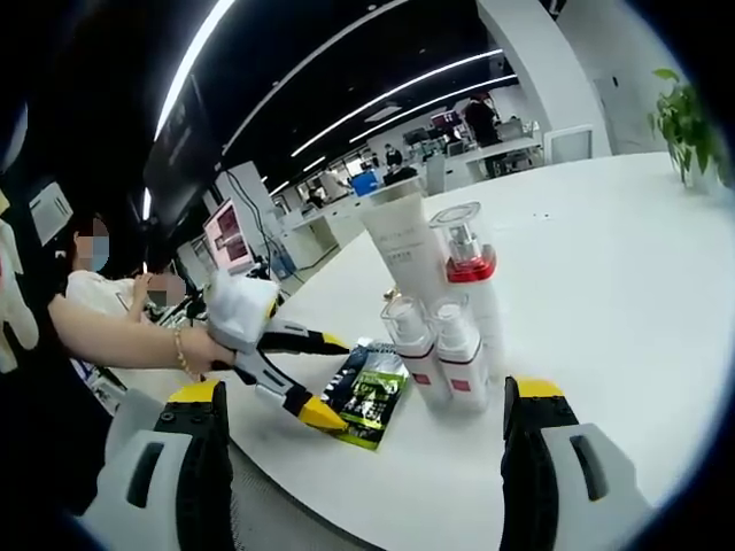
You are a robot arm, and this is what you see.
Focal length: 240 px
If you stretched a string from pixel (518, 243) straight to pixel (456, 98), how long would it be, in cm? 552.1 centimeters
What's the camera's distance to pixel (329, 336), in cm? 32.9 centimeters
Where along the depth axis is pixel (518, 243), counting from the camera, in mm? 389 millimeters
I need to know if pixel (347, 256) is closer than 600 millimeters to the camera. nope
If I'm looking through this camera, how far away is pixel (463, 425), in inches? 7.0 inches
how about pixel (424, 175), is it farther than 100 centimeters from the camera yep
